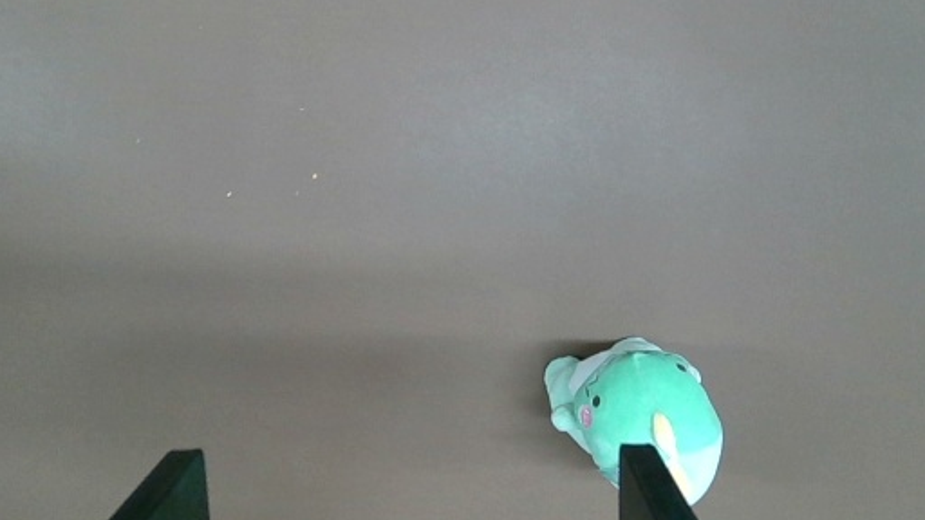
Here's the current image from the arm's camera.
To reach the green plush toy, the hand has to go right.
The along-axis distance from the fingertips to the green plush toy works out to 12.7 inches.
